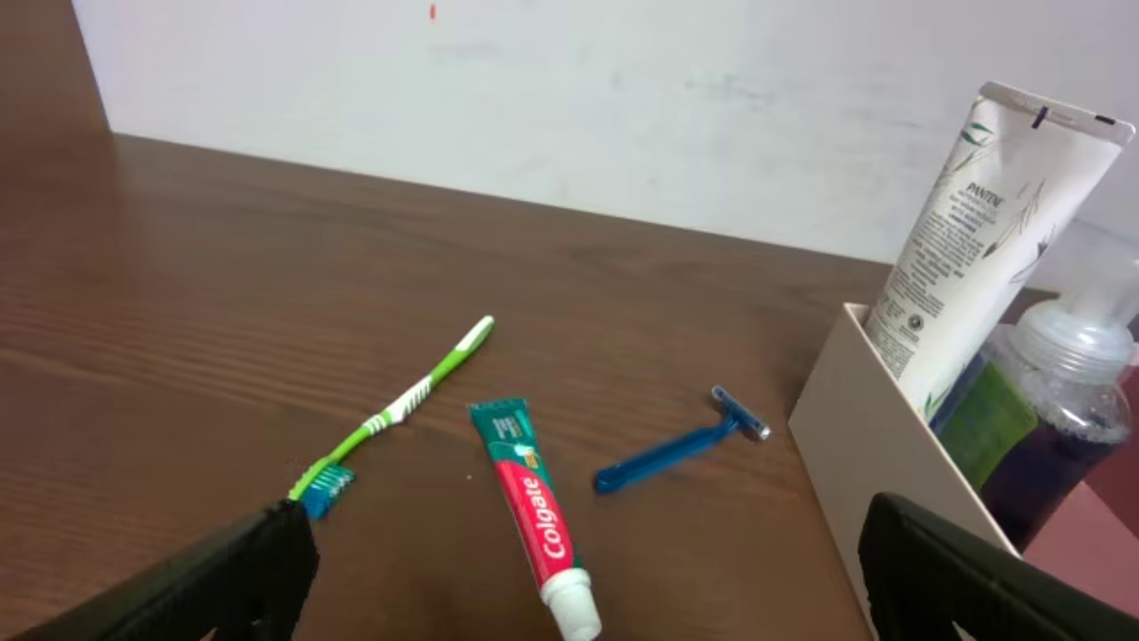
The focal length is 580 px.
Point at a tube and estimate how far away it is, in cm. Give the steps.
Position in the image: (1038, 148)
Endpoints: (928, 200), (1029, 273)
Span in pixels = √((1029 − 928)² + (273 − 200)²) = 125 px
Actual span ≈ 5.4 cm
Depth = focal length × actual span ÷ span in pixels = 580 × 5.4 ÷ 125 = 25.1 cm
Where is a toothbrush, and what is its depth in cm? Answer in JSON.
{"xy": [326, 479], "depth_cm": 27.7}
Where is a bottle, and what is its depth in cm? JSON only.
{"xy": [1038, 424], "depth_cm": 25.2}
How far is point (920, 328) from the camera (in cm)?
27.4
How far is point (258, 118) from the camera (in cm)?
59.2
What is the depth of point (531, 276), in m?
0.482
